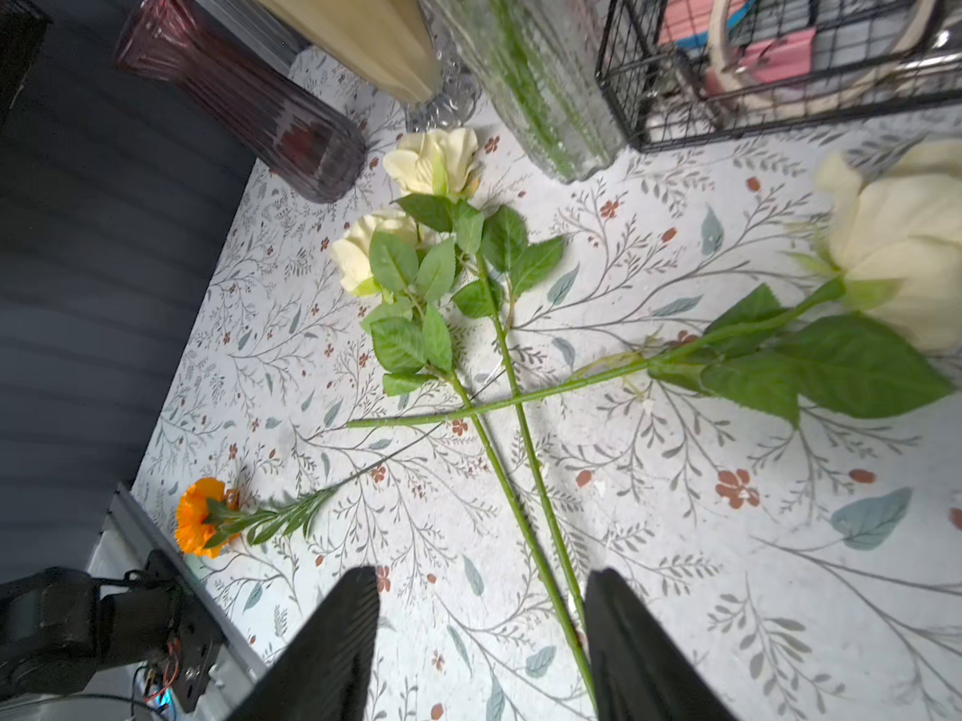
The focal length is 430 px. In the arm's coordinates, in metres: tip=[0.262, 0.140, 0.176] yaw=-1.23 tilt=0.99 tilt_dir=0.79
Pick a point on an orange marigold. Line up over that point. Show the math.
Orange marigold: pixel (193, 533)
Spot straight below the gripper: (662, 558)
Error right in the image ≈ -0.415 m
Error up in the image ≈ 0.009 m
Image right, in the arm's axes = (cos(yaw), sin(yaw)) = (cos(-1.23), sin(-1.23)) = (0.334, -0.942)
Image up, in the arm's axes = (-sin(yaw), cos(yaw)) = (0.942, 0.334)
Move = error right · image right + error up · image up = -0.415 · (0.334, -0.942) + 0.009 · (0.942, 0.334) = (-0.130, 0.394) m
Goal = tip + move = (0.262, 0.140) + (-0.130, 0.394) = (0.132, 0.534) m
Distance to move = √((-0.130)² + 0.394²) = 0.415 m
Lined up to begin with (within 0.02 m)? 0.415 ≥ 0.02, so no
